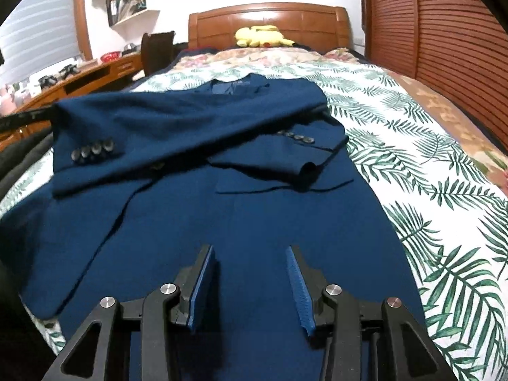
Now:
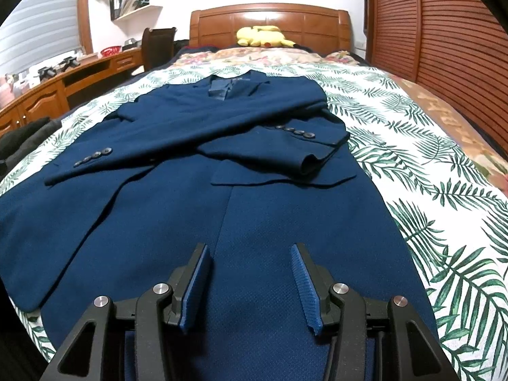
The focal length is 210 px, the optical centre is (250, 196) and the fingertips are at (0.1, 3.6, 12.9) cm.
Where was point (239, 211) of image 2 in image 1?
[242, 219]
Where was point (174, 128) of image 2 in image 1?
[178, 136]
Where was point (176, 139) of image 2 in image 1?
[180, 147]
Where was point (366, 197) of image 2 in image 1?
[363, 201]
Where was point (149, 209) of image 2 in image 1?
[158, 219]
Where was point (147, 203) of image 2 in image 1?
[156, 213]
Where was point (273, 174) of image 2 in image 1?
[274, 181]
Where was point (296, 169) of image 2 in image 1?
[295, 176]
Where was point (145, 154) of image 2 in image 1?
[151, 162]
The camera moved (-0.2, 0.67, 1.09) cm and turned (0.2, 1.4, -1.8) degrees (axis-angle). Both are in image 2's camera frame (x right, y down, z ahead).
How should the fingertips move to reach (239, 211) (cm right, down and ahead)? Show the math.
Same point in image 1: (242, 219)
Lens distortion: small
Without the rotation = (242, 219) rotated by (-0.2, -1.4, 1.8) degrees = (236, 219)
Disparity in y = 219 - 211 = 8 px, too small to triangulate
Depth ~ 14.6 cm
Right of the camera = (x - centre x) * depth / focal length = (239 - 250) * 14.6 / 210 = -0.8 cm
Down from the camera = (y - centre y) * depth / focal length = (211 - 196) * 14.6 / 210 = 1.0 cm
From the fingertips = (right, down, depth) - fingertips = (-0.8, 1.0, 14.6) - (0.1, 3.6, 12.9) = (-0.9, -2.6, 1.7) cm
Between the fingers? no
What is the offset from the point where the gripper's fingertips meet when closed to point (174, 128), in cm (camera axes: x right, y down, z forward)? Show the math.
Same point in image 1: (178, 136)
Lens distortion: small
Without the rotation = (178, 136) rotated by (-0.2, -1.4, 1.8) degrees = (174, 134)
Disparity in y = 134 - 128 = 6 px, too small to triangulate
Depth ~ 25.6 cm
Right of the camera ~ -10.0 cm
Down from the camera ~ -9.0 cm
From the fingertips = (right, down, depth) - fingertips = (-10.0, -9.0, 25.6) - (0.1, 3.6, 12.9) = (-10.1, -12.6, 12.7) cm
Between the fingers? no
